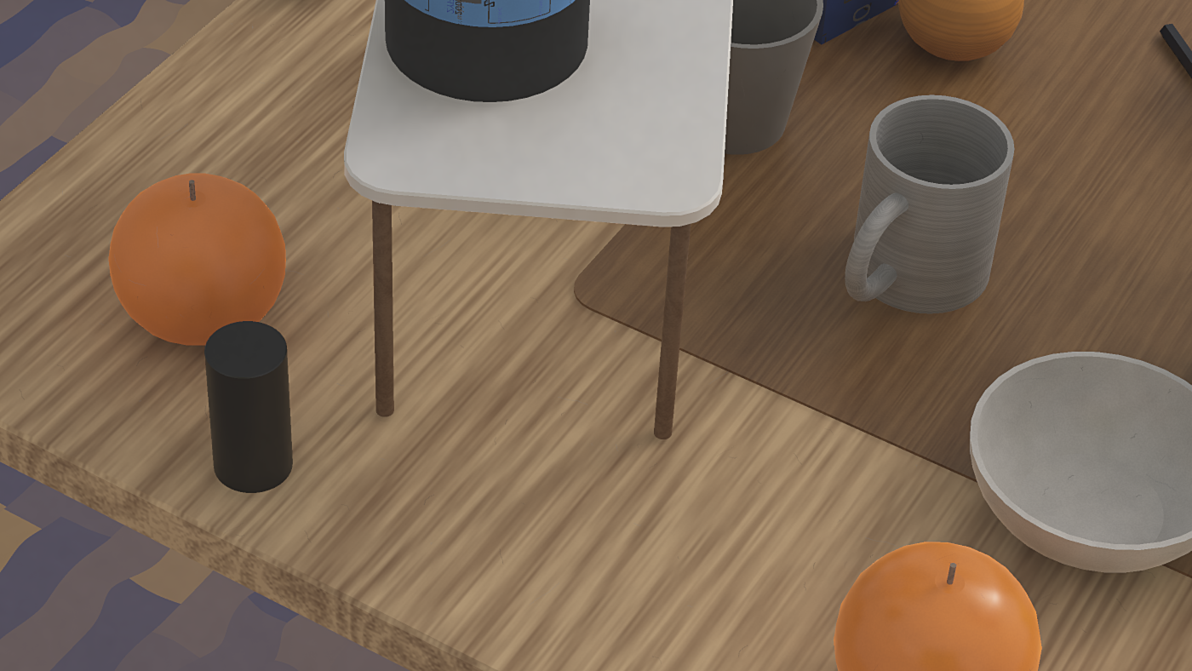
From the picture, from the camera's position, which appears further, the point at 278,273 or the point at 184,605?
the point at 184,605

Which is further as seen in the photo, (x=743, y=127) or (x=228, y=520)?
(x=743, y=127)

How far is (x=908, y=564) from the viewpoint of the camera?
1.077 m

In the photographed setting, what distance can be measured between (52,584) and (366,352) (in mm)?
1023

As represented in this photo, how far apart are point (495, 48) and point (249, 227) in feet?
0.518

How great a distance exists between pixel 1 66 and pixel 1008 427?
1.679m

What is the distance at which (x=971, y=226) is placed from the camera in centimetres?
125.0

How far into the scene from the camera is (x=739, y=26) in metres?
1.376

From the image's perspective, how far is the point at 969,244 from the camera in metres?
1.259

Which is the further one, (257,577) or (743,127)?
(743,127)

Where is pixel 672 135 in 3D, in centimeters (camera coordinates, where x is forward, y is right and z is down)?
(113.7, 3.2, -8.4)

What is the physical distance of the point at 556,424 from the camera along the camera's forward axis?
122.5 centimetres

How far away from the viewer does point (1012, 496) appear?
1.194 metres

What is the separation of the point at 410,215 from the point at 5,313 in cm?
19.9

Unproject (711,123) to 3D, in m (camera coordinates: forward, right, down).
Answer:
(1.144, 0.049, -0.089)

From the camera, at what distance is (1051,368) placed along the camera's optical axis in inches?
47.59

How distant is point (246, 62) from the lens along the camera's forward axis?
1.400 m
